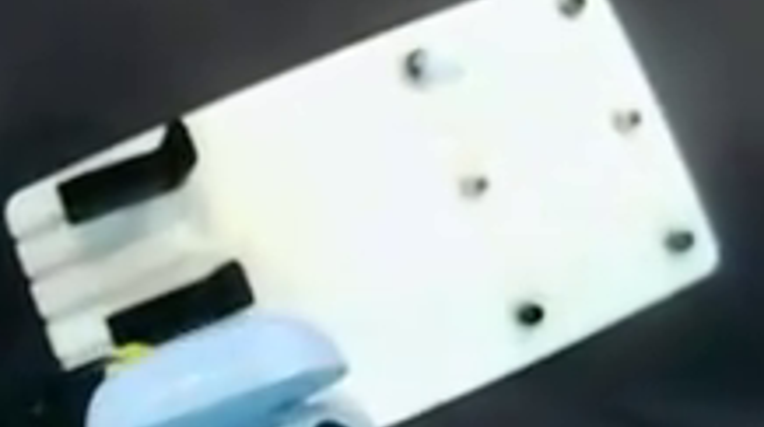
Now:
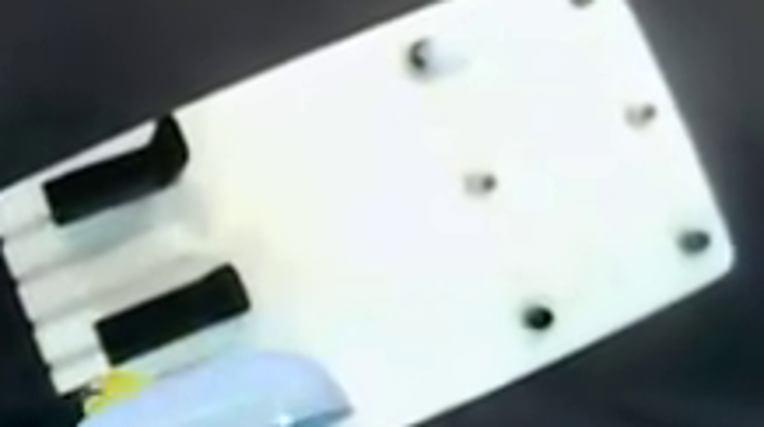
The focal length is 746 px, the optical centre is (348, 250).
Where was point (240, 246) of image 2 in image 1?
[244, 245]
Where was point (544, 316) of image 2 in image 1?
[535, 313]
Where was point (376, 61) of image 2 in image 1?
[373, 70]
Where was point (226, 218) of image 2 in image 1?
[229, 221]
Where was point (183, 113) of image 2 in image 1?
[191, 119]
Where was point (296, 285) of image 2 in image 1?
[297, 283]
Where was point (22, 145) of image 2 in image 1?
[30, 153]
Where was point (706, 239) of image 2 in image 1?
[691, 239]
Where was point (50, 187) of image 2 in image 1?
[64, 188]
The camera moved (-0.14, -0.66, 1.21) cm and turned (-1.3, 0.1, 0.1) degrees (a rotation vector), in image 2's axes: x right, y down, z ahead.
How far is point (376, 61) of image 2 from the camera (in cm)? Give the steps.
Match in image 1: (373, 70)
Lens distortion: small
Without the rotation = (373, 70) rotated by (1.3, -0.1, -0.1) degrees = (372, 52)
Shift in y = 52 - 61 = -9 px, too small to triangulate
Depth: about 30.5 cm
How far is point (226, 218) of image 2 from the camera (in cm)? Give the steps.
Match in image 1: (229, 221)
Lens distortion: small
Without the rotation = (229, 221) rotated by (1.3, -0.1, -0.1) degrees = (227, 204)
Shift in y = 204 - 218 = -14 px
Pixels from centre = 204 - 250 = -46 px
Depth = (focal length * move down - pixels from centre * move ahead) / shift = (746 * (-0.66) - (-46) * 1.21) / (-14) = (-492.36 - (-55.66)) / (-14) = -436.7 / (-14) = 31.2 cm
